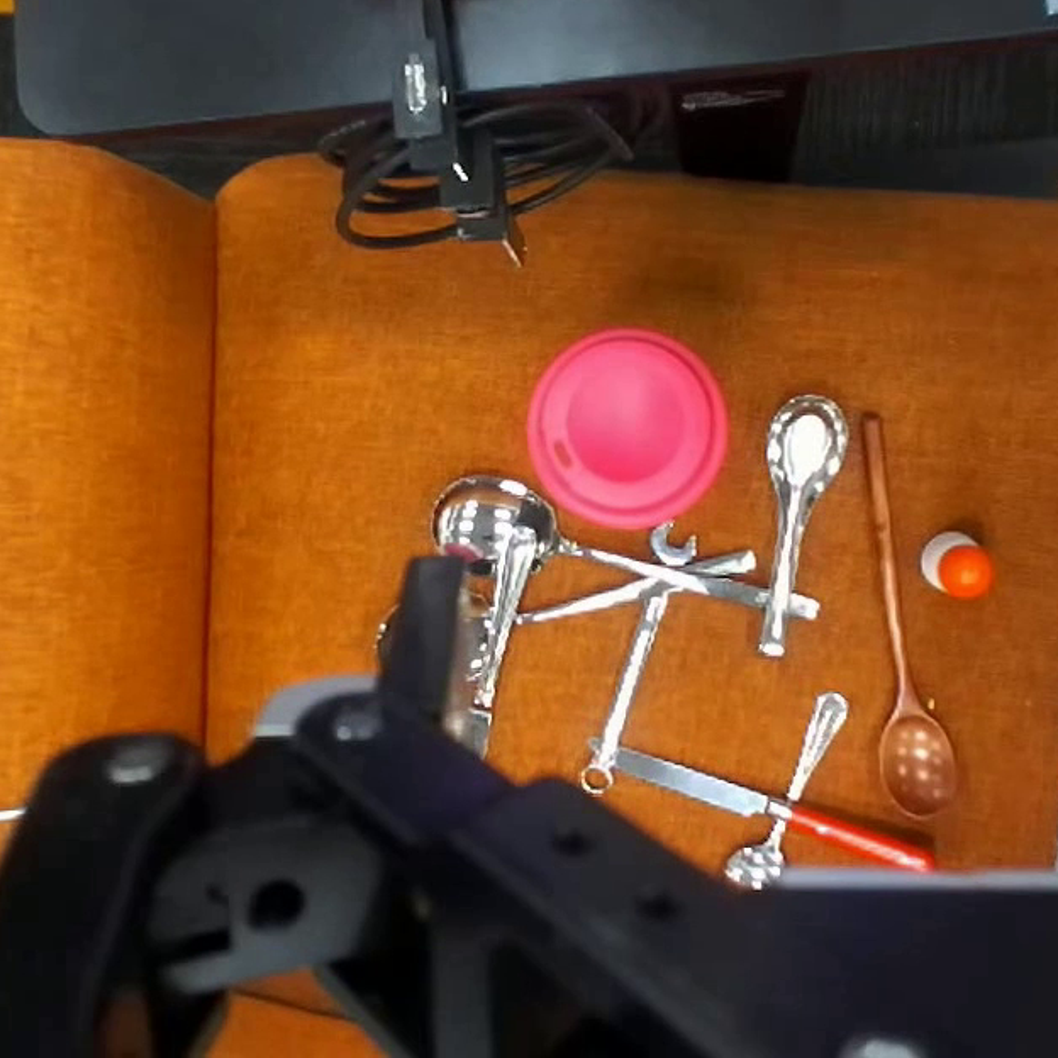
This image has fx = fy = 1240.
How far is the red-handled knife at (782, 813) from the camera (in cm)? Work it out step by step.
True size ≈ 19.3 cm
Endpoints: (616, 757), (933, 865)
Size in pixels = √((933 - 616)² + (865 - 757)²) = 335 px
Depth = focal length · true size / size in pixels = 1240 · 19.3 / 335 = 71.4 cm
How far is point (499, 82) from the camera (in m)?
0.471
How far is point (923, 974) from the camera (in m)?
0.084
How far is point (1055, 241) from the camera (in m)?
0.751
